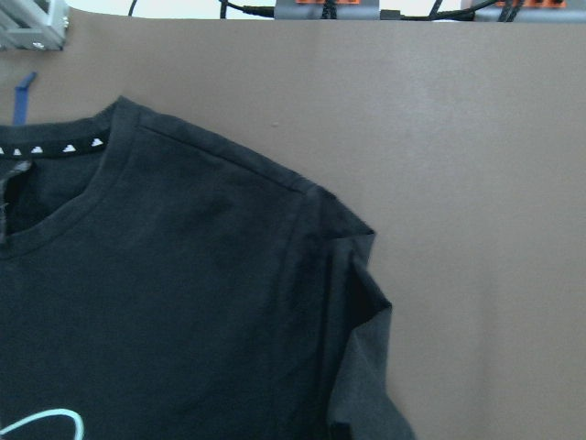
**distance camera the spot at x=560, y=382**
~241 millimeters

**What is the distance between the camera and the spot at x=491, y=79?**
~278 millimeters

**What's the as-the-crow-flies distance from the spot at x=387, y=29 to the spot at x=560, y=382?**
~245 millimeters

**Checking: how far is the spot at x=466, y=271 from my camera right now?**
~257 millimeters

